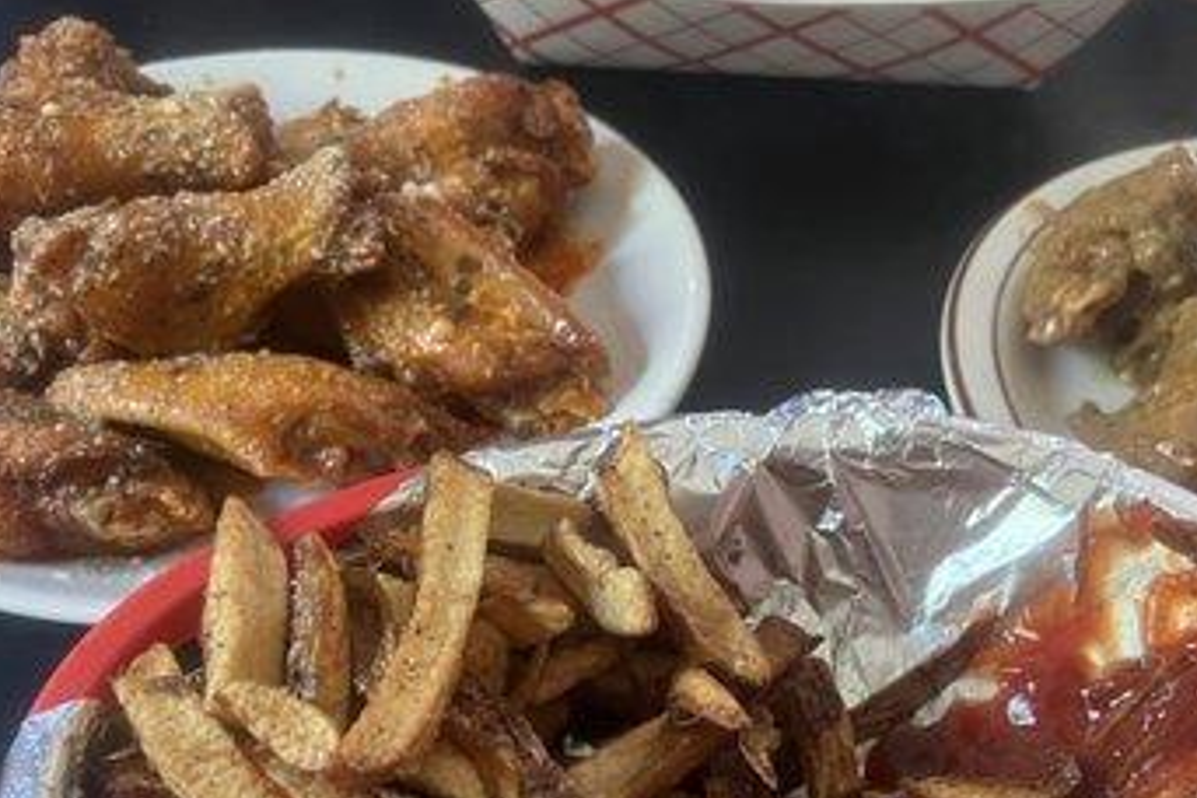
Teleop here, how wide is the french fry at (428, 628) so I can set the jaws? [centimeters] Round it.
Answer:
Close to 1 centimeter.
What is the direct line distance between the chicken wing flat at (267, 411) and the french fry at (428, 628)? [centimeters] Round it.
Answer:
About 14 centimeters apart.
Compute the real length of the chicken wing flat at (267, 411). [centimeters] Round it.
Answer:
I'd guess 9 centimeters.
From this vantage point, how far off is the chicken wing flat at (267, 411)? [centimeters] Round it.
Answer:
Depth: 58 centimeters.
